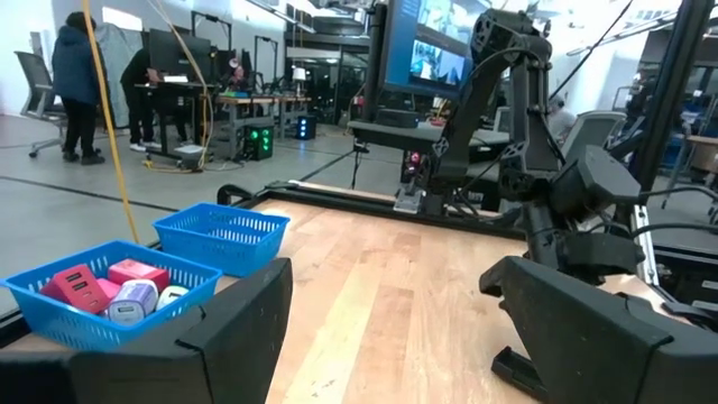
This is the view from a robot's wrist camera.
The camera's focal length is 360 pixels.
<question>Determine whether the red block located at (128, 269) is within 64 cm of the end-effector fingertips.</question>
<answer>yes</answer>
